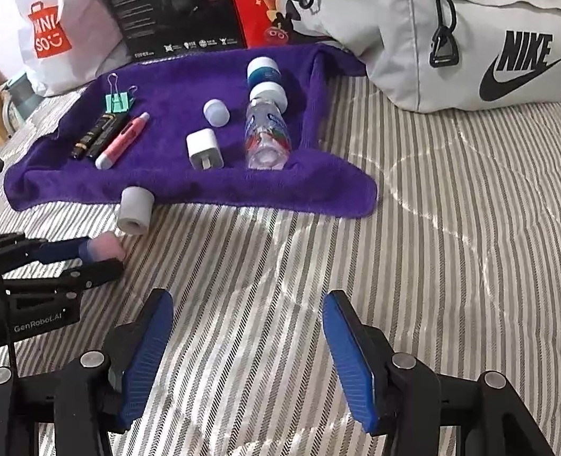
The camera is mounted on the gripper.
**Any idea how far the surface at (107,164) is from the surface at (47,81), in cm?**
33.9

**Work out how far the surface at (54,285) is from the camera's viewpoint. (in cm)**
17.4

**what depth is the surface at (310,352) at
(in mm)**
188

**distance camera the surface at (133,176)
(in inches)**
9.9

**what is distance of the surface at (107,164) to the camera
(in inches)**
12.0

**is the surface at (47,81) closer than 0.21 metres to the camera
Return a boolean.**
False

